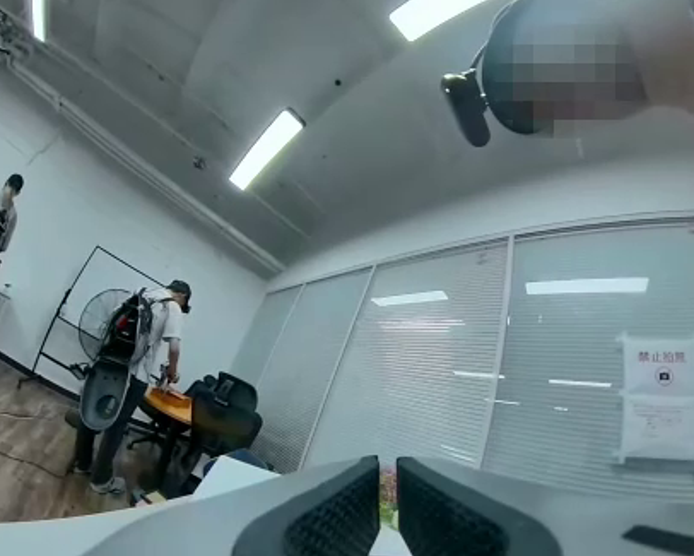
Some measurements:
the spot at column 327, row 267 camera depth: 3.13 meters
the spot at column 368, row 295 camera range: 2.27 meters
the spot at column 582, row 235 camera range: 1.16 meters
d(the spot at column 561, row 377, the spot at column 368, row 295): 1.63 meters
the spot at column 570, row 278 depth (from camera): 1.09 meters
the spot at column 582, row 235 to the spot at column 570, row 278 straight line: 0.32 meters
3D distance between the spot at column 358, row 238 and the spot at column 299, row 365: 1.54 meters
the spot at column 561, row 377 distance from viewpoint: 0.87 meters
